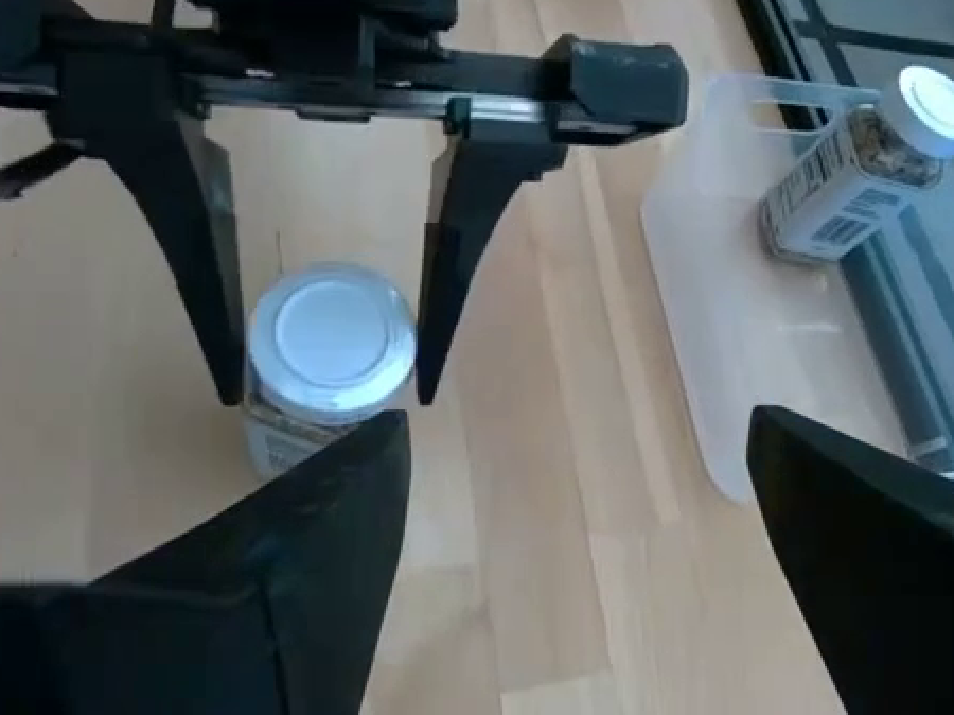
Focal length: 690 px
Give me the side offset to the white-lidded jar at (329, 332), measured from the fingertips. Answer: 5.8 cm to the left
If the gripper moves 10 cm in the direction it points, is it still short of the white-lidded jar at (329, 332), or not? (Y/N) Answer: N
